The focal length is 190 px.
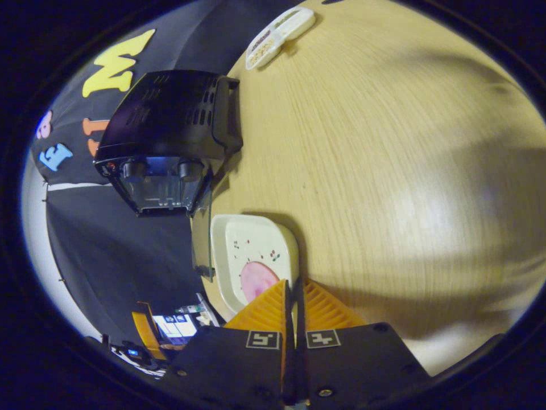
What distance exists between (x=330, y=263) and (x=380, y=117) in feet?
0.364

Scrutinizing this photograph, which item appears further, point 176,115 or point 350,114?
point 176,115

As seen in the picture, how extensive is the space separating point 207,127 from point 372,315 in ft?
0.916

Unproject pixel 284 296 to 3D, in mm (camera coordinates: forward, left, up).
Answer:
(113, -6, -73)

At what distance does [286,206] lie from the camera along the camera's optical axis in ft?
0.510

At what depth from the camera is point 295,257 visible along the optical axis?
0.139 m

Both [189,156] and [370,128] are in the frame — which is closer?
[370,128]

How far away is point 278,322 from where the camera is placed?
3.20 inches

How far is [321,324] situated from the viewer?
0.074 metres

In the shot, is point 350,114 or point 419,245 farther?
point 350,114

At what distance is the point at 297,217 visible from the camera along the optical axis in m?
0.144

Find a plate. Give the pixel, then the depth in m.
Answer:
(254, 259), 0.197 m

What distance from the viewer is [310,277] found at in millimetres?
132

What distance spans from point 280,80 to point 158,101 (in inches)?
6.93

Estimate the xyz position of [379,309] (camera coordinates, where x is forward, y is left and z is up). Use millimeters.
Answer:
(79, -62, -72)

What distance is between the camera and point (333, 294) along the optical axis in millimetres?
111

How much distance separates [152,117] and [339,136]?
0.232m

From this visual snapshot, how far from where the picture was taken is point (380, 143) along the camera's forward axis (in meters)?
0.081
